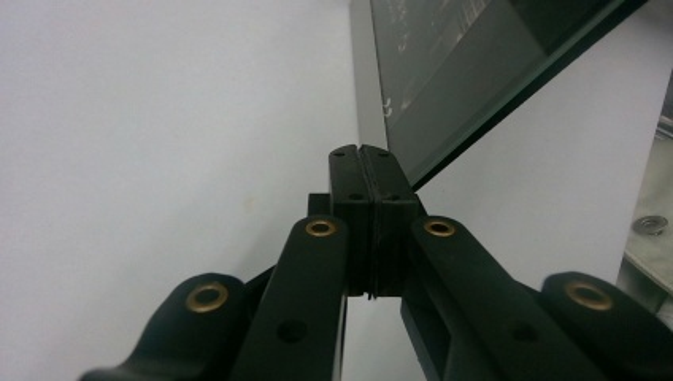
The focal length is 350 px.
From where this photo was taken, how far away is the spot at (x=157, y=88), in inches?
Approximately 7.6 in.
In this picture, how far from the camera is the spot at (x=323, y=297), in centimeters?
Approximately 5.9 cm.
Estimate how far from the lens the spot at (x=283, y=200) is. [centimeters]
Approximately 16.8 cm.
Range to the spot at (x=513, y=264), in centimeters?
Approximately 16.2 cm.
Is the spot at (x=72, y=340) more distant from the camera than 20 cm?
No.
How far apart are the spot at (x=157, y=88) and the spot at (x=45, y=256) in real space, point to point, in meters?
Approximately 0.101 m.
